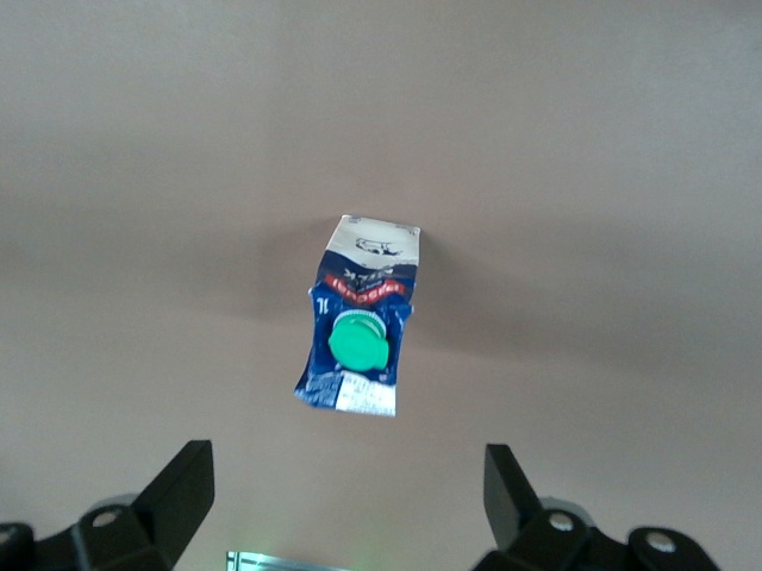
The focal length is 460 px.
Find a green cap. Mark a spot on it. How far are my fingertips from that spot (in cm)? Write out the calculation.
Where the fingertips would meet: pixel (353, 454), depth ≈ 16.4 cm
Green cap: pixel (358, 344), depth ≈ 25.7 cm
Forward = object depth - fingertip depth = 25.7 - 16.4 = 9.3 cm
Right of the fingertips ≈ -0.3 cm
Down from the fingertips ≈ -2.8 cm
Total distance = √(forward² + right² + down²) = √(9.3² + (-0.3)² + (-2.8)²) = 9.7 cm
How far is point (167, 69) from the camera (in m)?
0.39
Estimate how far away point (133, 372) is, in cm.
51.2
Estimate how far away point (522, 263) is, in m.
0.44
